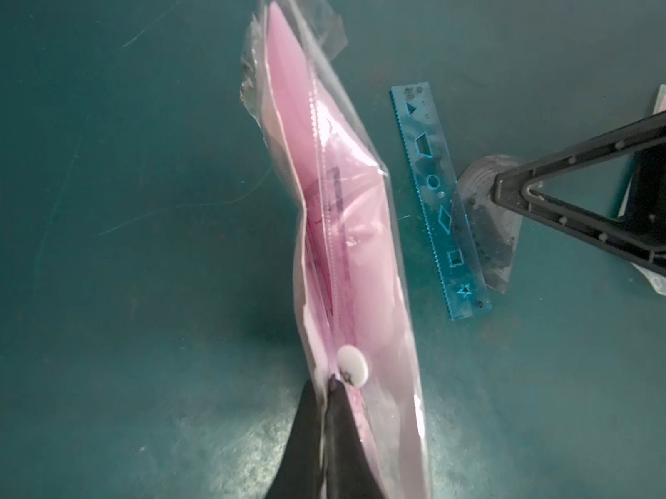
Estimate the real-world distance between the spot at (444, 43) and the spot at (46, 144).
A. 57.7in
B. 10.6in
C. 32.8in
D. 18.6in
B
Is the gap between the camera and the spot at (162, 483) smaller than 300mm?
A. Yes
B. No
A
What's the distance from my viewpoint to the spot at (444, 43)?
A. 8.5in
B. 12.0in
A
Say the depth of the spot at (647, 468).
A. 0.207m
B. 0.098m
A
